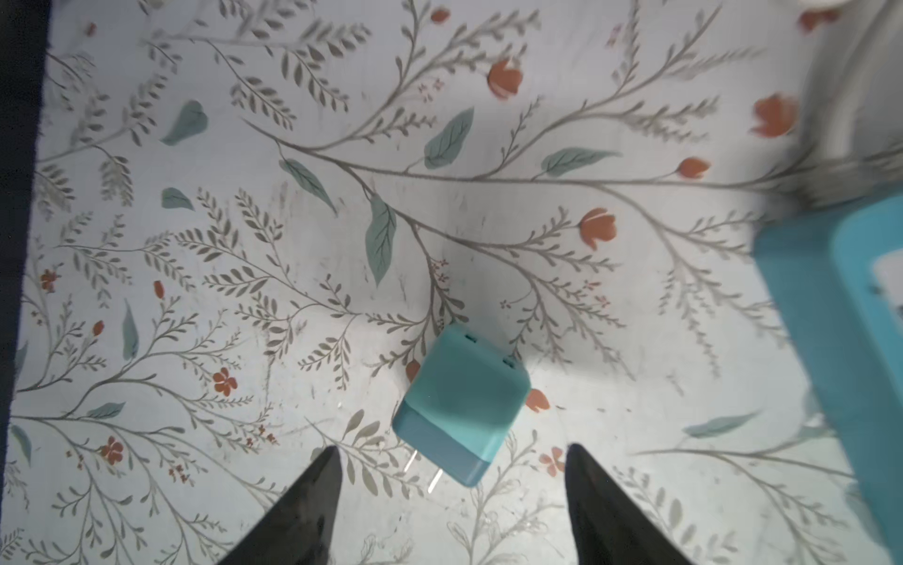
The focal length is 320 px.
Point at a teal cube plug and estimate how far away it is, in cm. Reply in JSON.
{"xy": [461, 404], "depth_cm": 12.0}
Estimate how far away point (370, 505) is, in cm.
15.7
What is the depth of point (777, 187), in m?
0.122
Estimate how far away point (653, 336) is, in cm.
13.1
